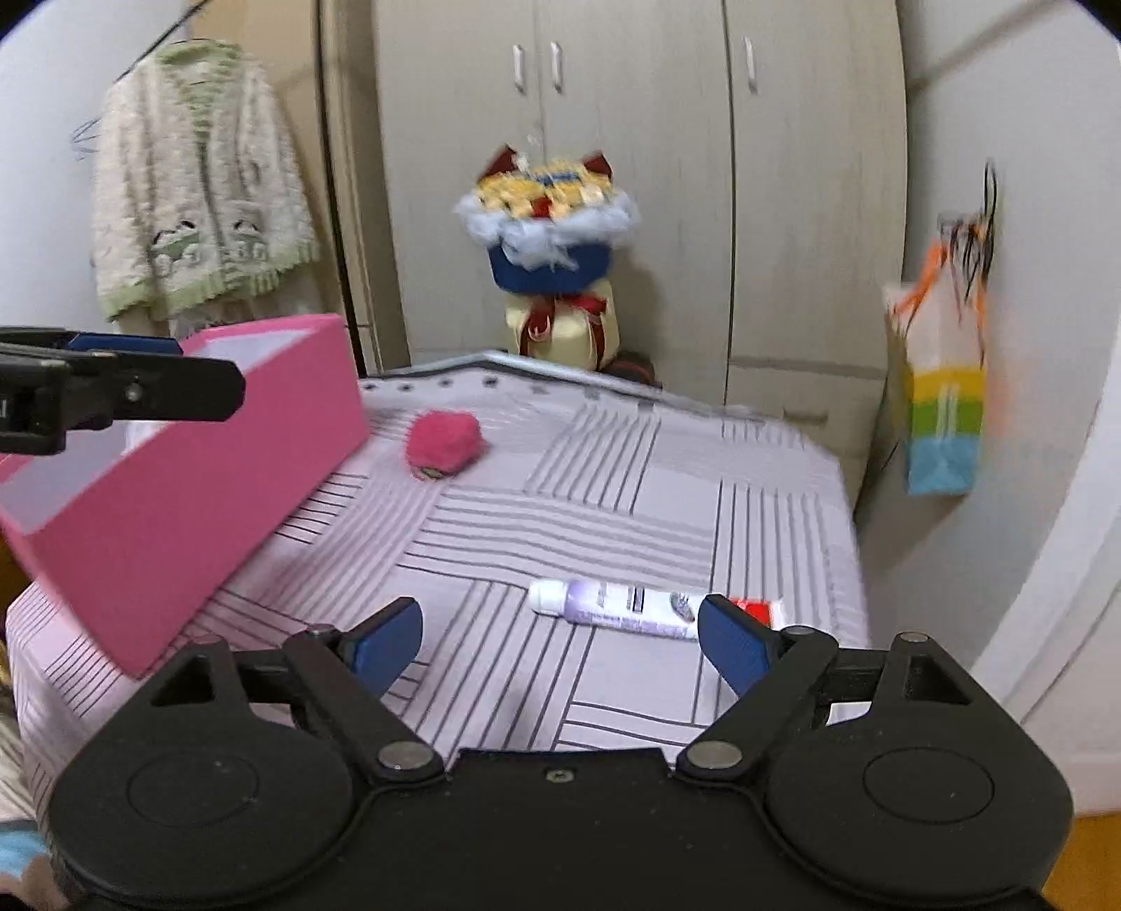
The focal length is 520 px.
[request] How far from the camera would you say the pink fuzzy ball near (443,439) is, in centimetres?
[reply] 36.3 centimetres
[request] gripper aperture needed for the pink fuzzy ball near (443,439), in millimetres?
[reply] 61 millimetres
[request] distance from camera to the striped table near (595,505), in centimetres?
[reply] 33.6 centimetres
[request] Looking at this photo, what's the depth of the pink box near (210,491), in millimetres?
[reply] 266 millimetres
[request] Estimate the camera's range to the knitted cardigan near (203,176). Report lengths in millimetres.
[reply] 795 millimetres
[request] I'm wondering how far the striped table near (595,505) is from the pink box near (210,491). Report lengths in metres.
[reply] 0.245 metres
